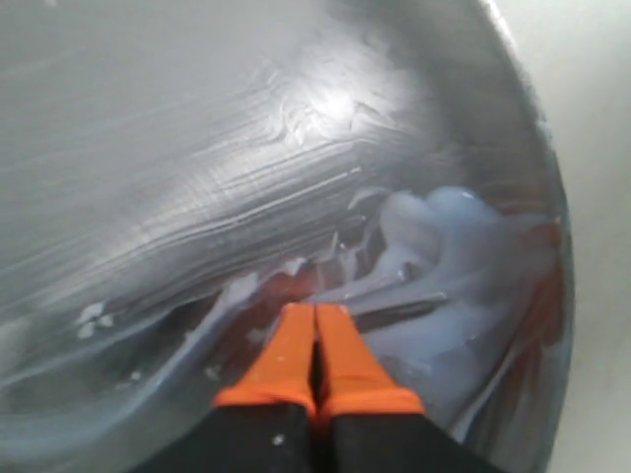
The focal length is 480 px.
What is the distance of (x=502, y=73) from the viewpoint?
119 mm

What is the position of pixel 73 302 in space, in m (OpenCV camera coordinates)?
(-0.057, 0.021, 0.116)

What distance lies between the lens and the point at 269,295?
0.12 m

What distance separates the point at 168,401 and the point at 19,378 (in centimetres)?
3.5

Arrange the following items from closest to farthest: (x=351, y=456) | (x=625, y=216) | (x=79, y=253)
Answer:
(x=351, y=456)
(x=79, y=253)
(x=625, y=216)

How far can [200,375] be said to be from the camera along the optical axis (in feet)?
0.40

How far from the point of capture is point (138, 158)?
0.382 ft

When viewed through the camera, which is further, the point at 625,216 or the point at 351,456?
the point at 625,216

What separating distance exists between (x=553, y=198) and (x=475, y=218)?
0.062 feet

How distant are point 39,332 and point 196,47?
7.7 centimetres

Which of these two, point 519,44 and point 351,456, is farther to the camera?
point 519,44

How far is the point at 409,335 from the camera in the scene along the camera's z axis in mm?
130

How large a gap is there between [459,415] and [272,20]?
0.11 m

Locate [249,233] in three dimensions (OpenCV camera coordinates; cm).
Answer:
(-1.6, 0.5, 12.3)

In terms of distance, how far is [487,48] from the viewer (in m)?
0.12

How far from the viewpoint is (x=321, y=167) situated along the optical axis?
125 mm

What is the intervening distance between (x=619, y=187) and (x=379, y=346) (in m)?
0.08

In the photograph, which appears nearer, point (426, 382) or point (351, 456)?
point (351, 456)

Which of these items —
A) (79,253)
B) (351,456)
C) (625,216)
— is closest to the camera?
(351,456)

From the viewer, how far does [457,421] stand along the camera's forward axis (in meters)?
0.13

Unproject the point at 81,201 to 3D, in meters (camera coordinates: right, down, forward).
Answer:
(-0.055, -0.003, 0.115)

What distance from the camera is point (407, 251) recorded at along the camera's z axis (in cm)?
12.9

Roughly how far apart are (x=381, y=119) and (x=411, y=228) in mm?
30
